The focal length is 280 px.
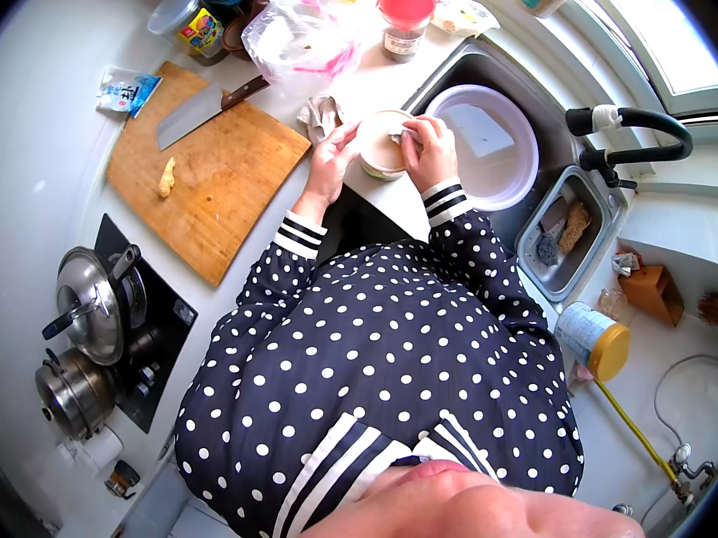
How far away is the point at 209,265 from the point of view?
1.661ft

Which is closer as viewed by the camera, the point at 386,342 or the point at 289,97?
the point at 386,342

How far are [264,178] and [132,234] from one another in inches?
17.22

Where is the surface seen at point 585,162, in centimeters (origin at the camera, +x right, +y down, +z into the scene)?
(57.0, -27.0, 47.6)

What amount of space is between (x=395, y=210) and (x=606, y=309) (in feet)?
2.02

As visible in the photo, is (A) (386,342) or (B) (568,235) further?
(B) (568,235)

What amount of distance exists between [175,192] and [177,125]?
0.506ft

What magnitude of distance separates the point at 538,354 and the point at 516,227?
0.63m

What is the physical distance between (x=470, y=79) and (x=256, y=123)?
0.68 meters

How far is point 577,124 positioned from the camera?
28.1 centimetres

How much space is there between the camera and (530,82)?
0.45 m

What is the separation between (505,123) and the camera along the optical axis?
60.6cm

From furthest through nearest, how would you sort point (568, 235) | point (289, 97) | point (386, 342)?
point (568, 235) → point (289, 97) → point (386, 342)

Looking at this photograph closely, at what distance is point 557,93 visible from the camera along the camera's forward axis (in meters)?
0.43

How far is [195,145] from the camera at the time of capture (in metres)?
0.46

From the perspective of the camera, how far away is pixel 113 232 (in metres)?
0.55

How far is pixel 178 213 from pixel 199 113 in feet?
0.73

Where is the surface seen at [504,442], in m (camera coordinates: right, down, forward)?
(0.115, 0.134, 0.161)

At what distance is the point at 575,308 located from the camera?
1.704ft

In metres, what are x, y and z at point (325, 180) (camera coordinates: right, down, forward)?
(-0.044, -0.119, 0.353)

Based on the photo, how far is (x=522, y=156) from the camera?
61.3cm

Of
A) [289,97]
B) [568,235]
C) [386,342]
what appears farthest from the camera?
[568,235]
